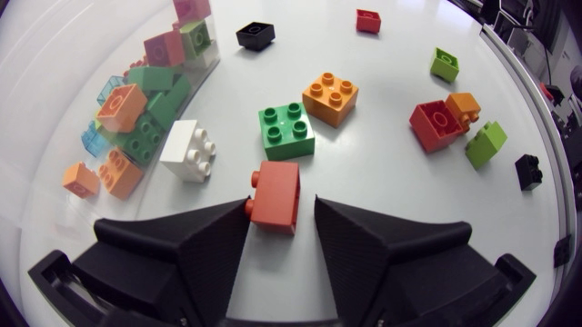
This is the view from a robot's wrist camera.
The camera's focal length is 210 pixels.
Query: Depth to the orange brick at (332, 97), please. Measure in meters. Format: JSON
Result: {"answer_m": 0.139}
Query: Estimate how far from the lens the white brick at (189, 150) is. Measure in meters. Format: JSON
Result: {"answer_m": 0.118}
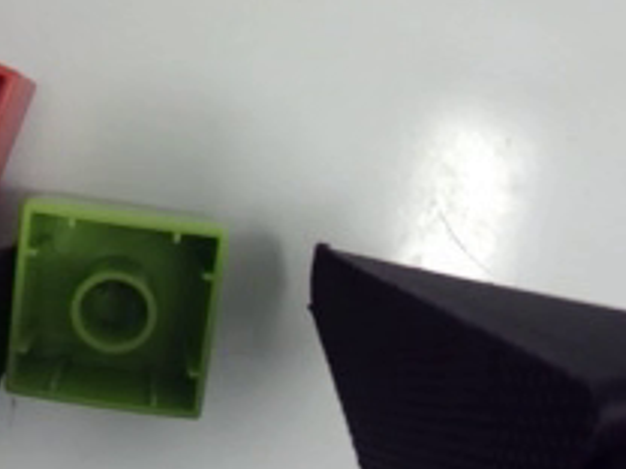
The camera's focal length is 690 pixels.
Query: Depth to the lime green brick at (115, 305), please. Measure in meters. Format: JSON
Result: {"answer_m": 0.109}
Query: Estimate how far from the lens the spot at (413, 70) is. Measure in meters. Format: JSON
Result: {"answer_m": 0.130}
